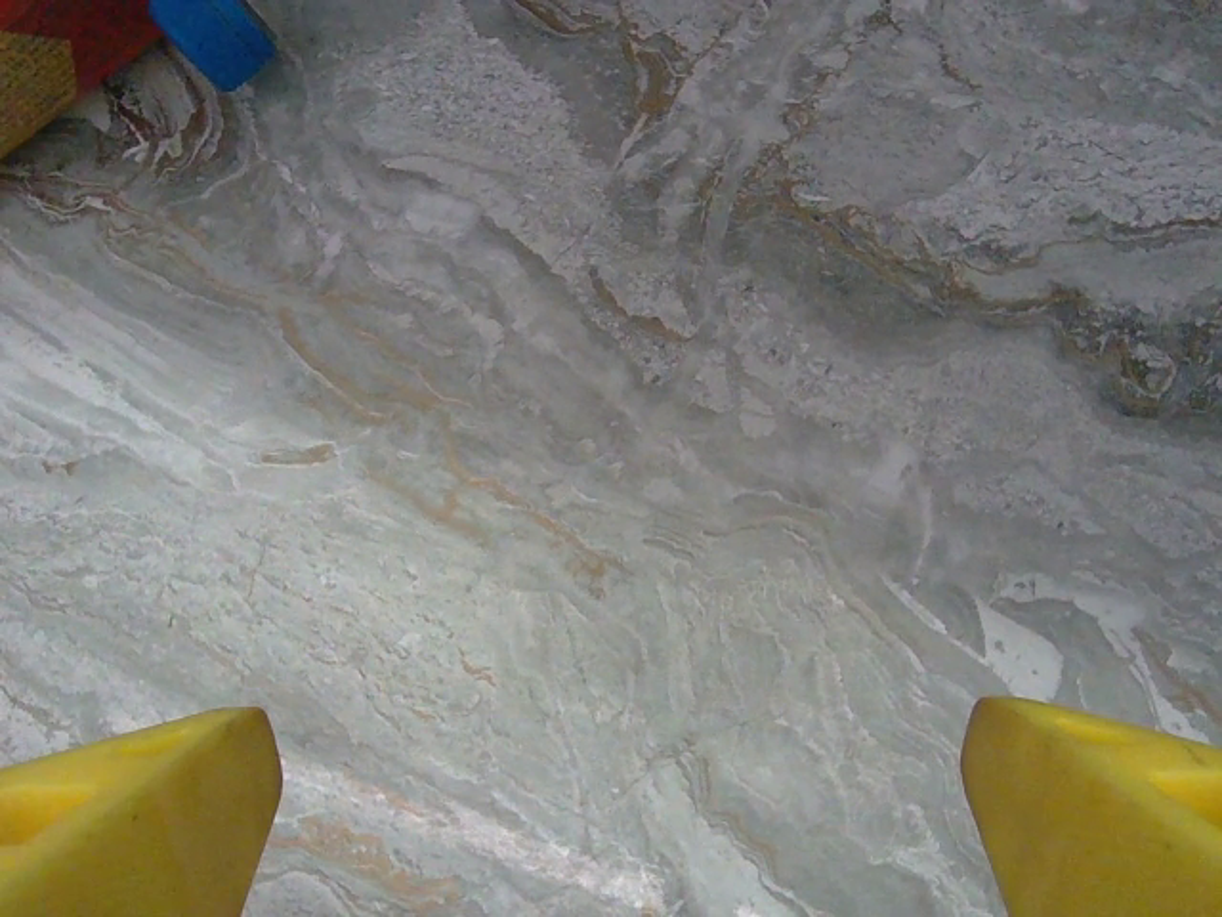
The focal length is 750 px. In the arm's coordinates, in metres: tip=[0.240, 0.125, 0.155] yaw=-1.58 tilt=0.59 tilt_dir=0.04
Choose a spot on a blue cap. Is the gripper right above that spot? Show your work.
Blue cap: pixel (214, 35)
Going straight down, the gripper lands at: (637, 639)
Offset right in the image ≈ -0.122 m
Offset up in the image ≈ 0.182 m
Image right, in the arm's axes = (cos(yaw), sin(yaw)) = (cos(-1.58), sin(-1.58)) = (-0.009, -1.000)
Image up, in the arm's axes = (-sin(yaw), cos(yaw)) = (1.000, -0.009)
Move = offset right × image right + offset up × image up = -0.122 × (-0.009, -1.000) + 0.182 × (1.000, -0.009) = (0.183, 0.120) m
Goal = tip + move = (0.240, 0.125) + (0.183, 0.120) = (0.423, 0.245) m
Distance to move = √(0.183² + 0.120²) = 0.219 m
Lined up (within 0.02 m)? 0.219 ≥ 0.02, so no
